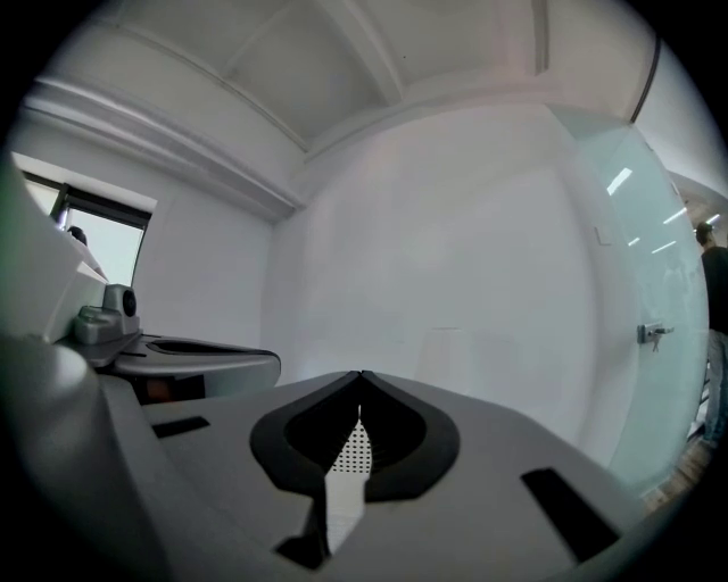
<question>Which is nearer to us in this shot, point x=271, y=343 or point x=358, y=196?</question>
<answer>point x=358, y=196</answer>
